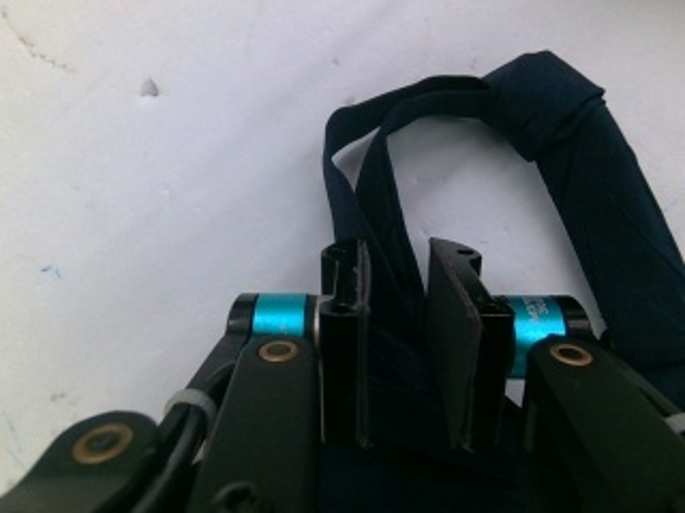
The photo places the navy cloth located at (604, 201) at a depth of 100 mm.
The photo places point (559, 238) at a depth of 108 mm.
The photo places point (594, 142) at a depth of 99 mm.
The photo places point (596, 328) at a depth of 96 mm.
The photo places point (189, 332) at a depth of 123 mm.
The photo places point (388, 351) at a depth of 94 mm.
